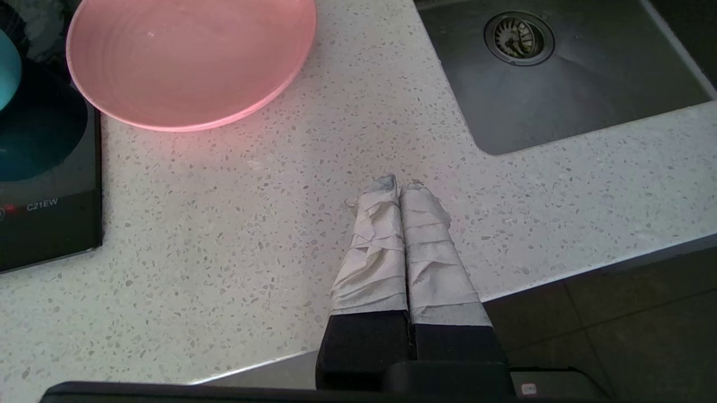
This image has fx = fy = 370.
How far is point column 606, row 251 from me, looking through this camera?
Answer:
About 25.7 cm from the camera.
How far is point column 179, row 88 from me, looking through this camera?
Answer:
About 29.9 cm from the camera.
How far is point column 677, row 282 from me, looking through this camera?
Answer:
About 93.5 cm from the camera.
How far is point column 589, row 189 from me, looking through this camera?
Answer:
About 27.2 cm from the camera.
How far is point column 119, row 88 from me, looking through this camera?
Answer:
About 28.5 cm from the camera.
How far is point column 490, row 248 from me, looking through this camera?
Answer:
About 26.1 cm from the camera.
